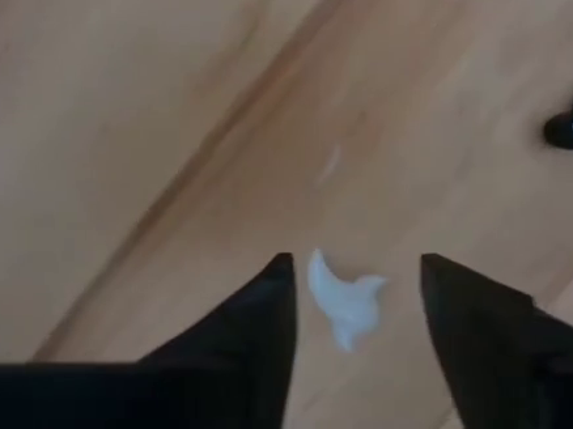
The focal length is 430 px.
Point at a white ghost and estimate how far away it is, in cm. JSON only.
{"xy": [344, 298], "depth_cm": 15.0}
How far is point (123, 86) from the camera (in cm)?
12.4
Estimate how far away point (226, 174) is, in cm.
13.4
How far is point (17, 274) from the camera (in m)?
0.131
